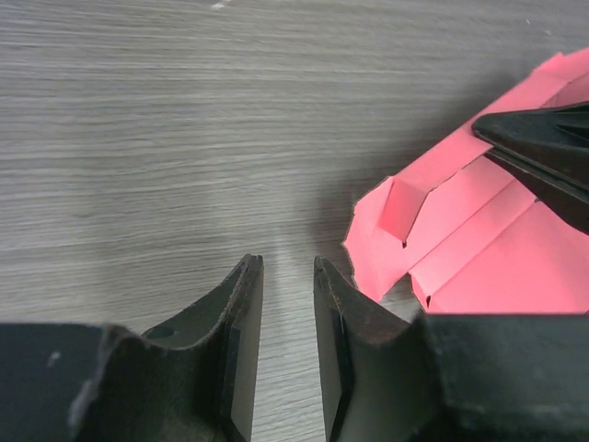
1. Horizontally speaking, is the pink sheet at (479, 258) right of the tool tip?
Yes.
2. Question for the scene: gripper goes 2 centimetres ahead in its facing direction — is the pink sheet at (479, 258) still beyond it?
Yes.
